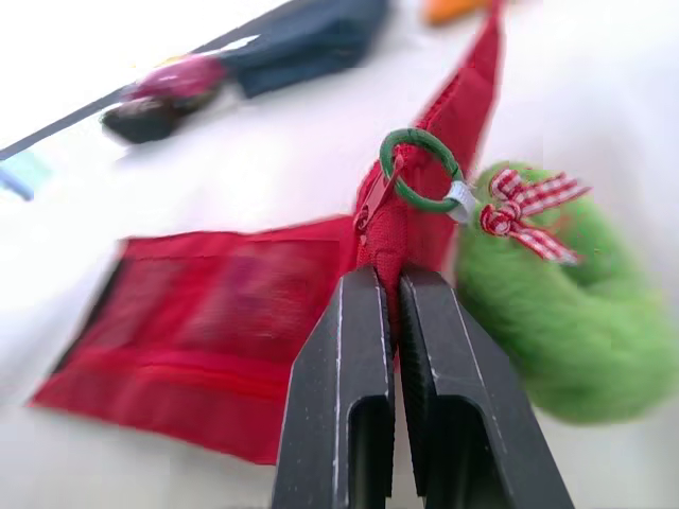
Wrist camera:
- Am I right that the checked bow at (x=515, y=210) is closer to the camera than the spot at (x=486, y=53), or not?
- yes
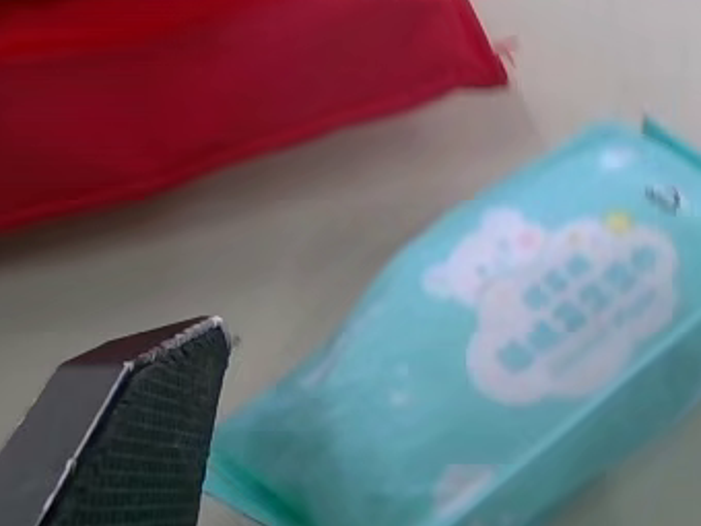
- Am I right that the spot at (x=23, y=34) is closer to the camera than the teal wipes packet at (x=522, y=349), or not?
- no
